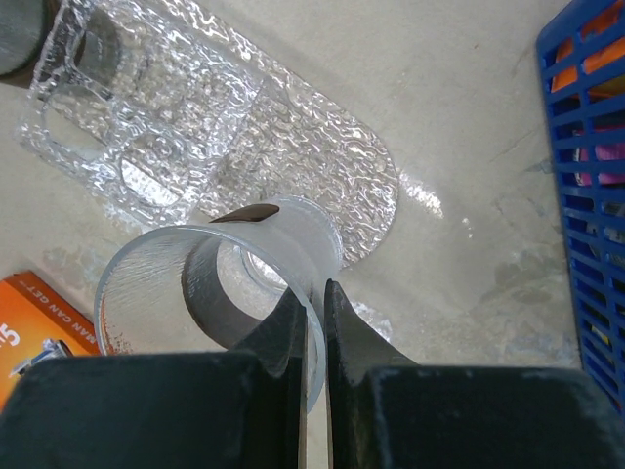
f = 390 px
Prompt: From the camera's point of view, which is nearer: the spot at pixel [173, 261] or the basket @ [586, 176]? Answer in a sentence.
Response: In the depth comparison of the spot at pixel [173, 261] and the basket @ [586, 176], the closer one is the spot at pixel [173, 261].

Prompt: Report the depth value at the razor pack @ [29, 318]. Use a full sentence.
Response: The distance between the camera and the razor pack @ [29, 318] comes out to 28.0 cm.

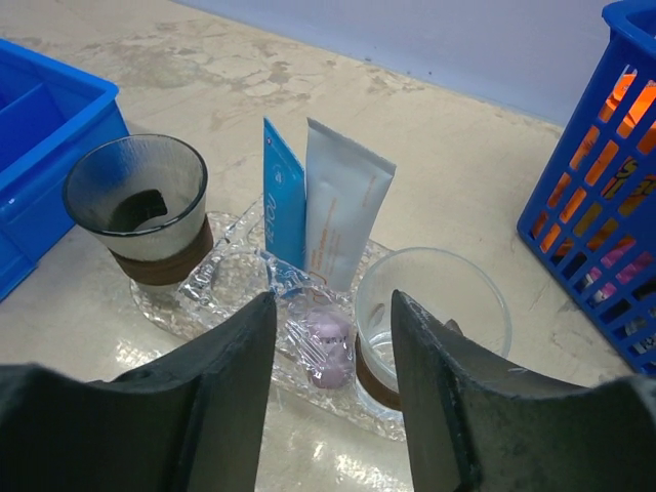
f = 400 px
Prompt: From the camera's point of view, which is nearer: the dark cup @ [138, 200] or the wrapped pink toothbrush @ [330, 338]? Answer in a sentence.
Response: In the depth comparison of the dark cup @ [138, 200] and the wrapped pink toothbrush @ [330, 338], the closer one is the wrapped pink toothbrush.

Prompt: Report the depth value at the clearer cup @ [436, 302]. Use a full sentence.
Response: The distance between the camera and the clearer cup @ [436, 302] comes out to 25.8 cm.

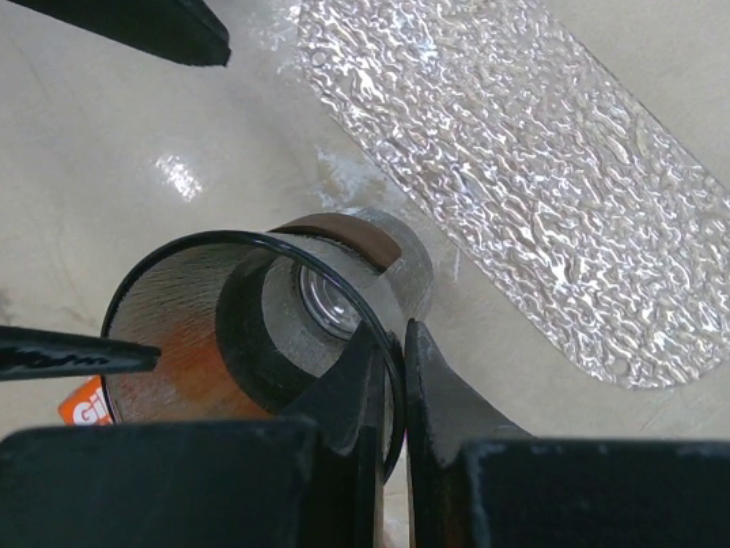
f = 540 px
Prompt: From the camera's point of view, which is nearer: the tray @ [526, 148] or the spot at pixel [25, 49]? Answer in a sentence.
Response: In the depth comparison of the tray @ [526, 148] and the spot at pixel [25, 49], the closer one is the tray @ [526, 148].

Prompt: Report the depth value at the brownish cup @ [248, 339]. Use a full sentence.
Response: The distance between the camera and the brownish cup @ [248, 339] comes out to 19.4 cm.

